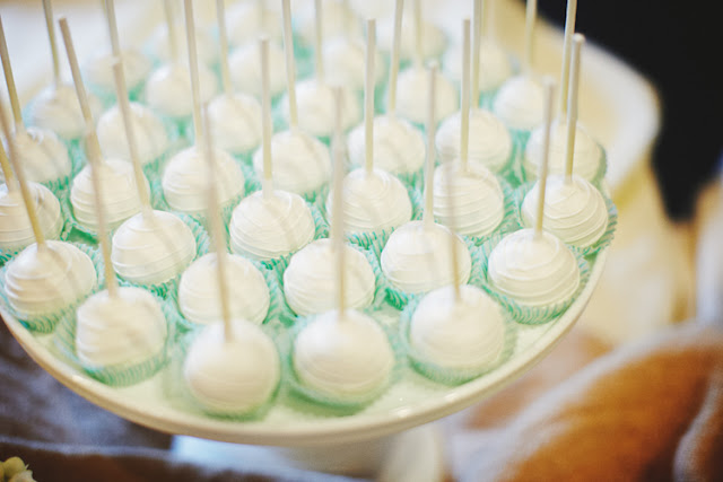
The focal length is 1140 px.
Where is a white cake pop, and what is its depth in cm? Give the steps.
Position in the image: (343, 355)
Opposite edges: (294, 348), (393, 362)
Apparent size = sqrt((393 - 294)^2 + (362 - 348)^2) = 100 px
Actual size ≈ 4.1 cm
Depth = focal length * actual size / apparent size = 1140 * 4.1 / 100 = 46.7 cm
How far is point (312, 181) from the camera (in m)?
0.565
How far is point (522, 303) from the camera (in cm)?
50.9
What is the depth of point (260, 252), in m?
0.522
